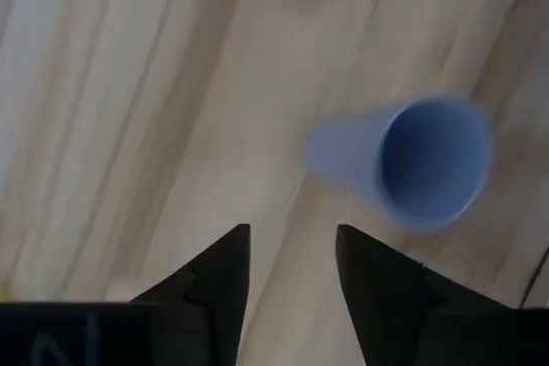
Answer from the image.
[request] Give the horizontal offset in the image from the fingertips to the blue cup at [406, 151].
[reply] Right by 10.0 centimetres
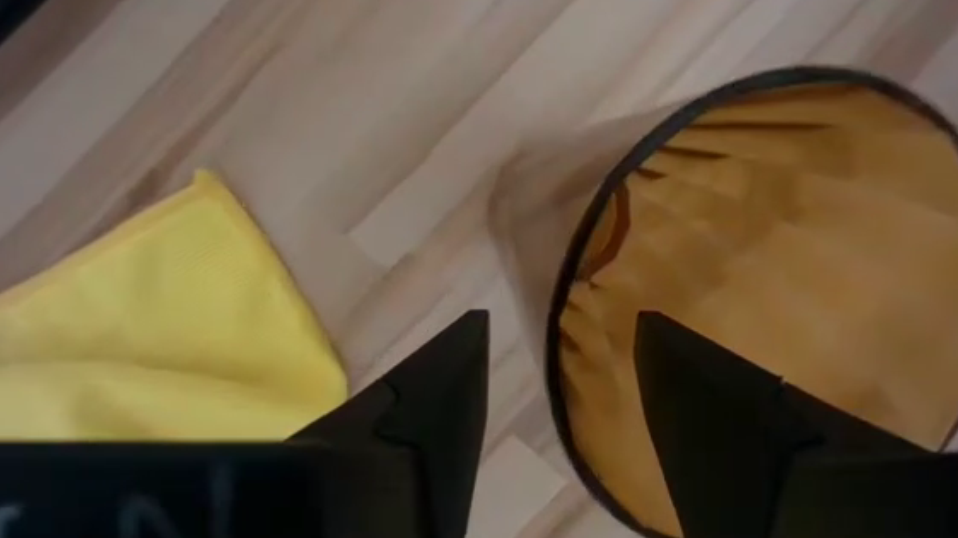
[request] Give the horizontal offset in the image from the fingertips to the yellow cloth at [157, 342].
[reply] Left by 15.5 centimetres
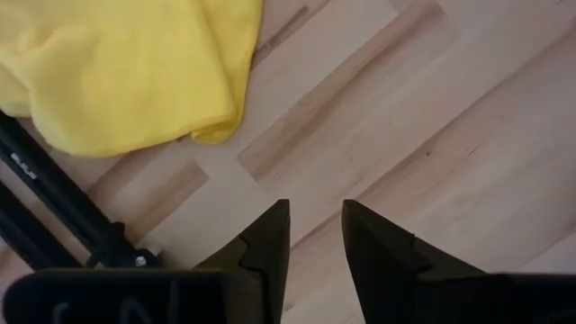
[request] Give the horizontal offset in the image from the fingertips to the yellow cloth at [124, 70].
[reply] Left by 14.6 centimetres
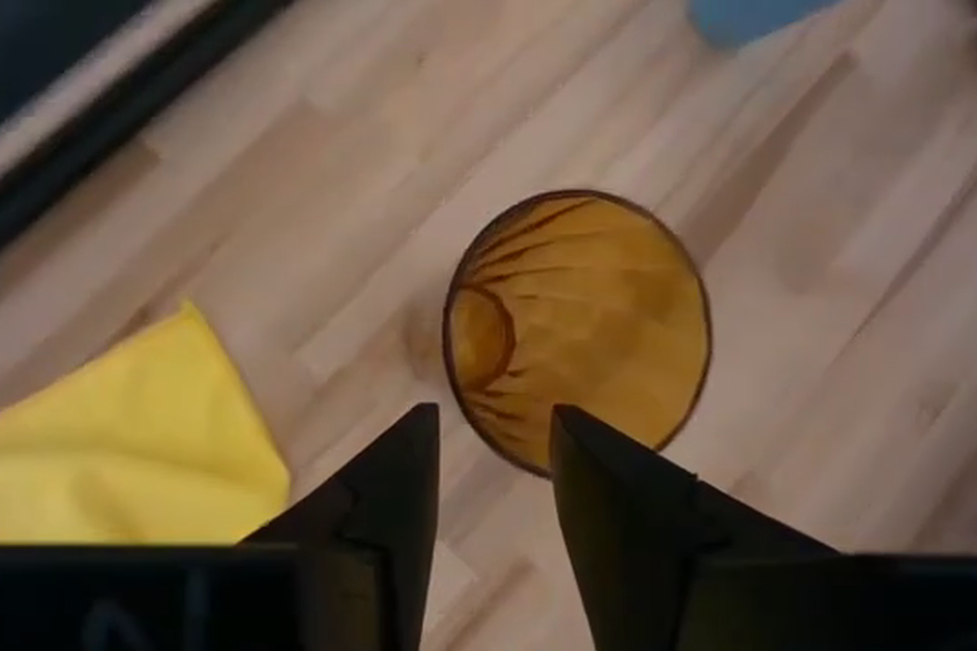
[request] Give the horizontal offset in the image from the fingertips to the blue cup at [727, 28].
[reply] Right by 16.1 centimetres
